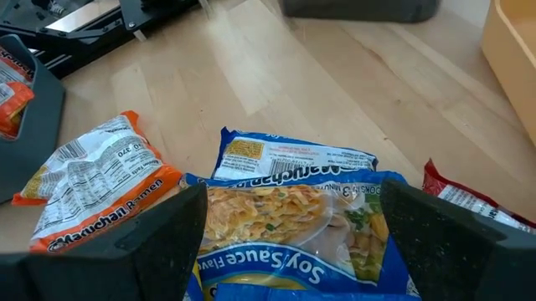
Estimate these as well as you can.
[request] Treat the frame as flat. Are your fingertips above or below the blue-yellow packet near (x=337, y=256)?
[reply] Above
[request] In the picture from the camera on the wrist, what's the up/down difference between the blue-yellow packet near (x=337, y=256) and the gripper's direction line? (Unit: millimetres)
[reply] 49mm down
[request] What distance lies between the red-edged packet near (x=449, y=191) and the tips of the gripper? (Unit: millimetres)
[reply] 130mm
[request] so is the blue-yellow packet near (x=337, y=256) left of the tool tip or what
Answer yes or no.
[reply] No
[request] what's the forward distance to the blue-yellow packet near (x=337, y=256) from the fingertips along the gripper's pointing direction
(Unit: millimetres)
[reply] 20mm
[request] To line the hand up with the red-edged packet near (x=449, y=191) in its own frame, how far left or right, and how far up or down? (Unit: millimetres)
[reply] 110mm right, 32mm down
